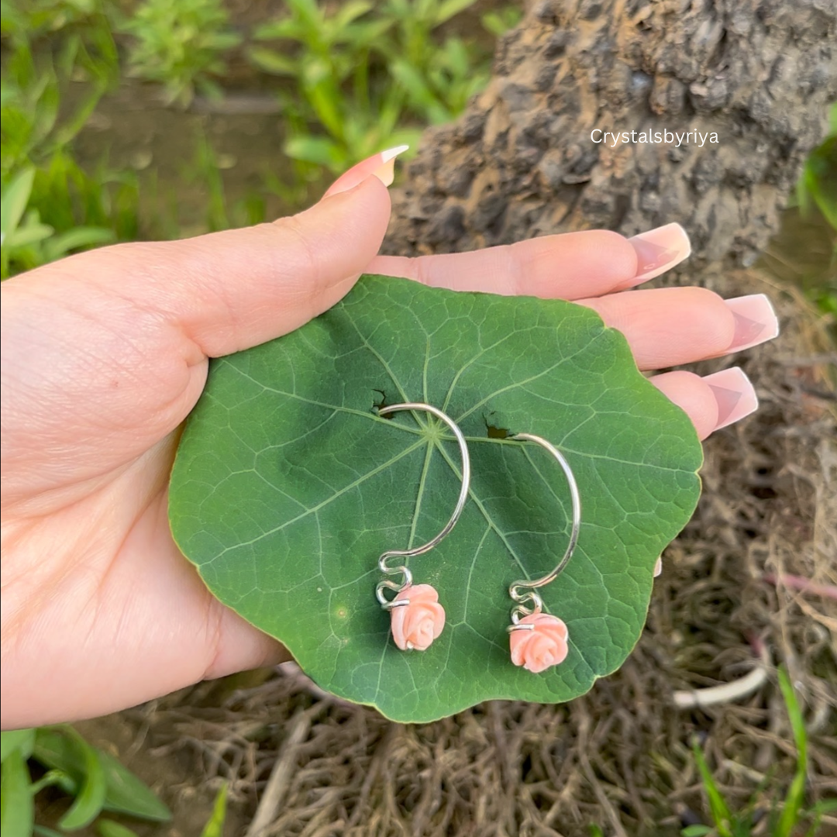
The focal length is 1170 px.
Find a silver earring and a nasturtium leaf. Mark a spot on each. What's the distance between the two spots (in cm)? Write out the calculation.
Silver earring: pixel (410, 596), depth: about 23.1 cm
Nasturtium leaf: pixel (399, 485), depth: about 24.7 cm
Offset across the image: about 2.1 cm
Depth offset = 24.7 - 23.1 = 1.6 cm
Distance = sqrt(offset across the image^2 + depth offset^2) = sqrt(2.1^2 + 1.6^2) = 2.6 cm
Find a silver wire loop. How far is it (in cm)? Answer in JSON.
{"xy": [440, 535], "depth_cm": 23.4}
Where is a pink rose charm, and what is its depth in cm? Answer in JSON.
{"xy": [417, 618], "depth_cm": 22.7}
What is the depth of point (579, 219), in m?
0.29
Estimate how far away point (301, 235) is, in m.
0.24
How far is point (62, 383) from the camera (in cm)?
22.9
